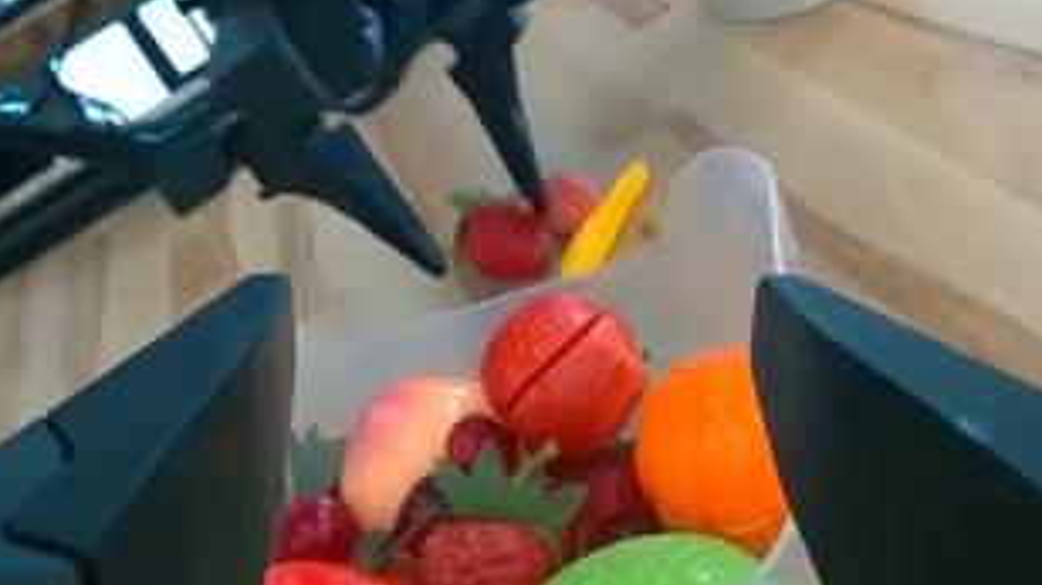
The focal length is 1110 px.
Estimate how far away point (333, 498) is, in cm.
32.2
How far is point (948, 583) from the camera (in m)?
0.075
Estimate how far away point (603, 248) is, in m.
0.410
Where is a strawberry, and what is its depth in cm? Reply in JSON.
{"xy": [488, 549], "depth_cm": 26.6}
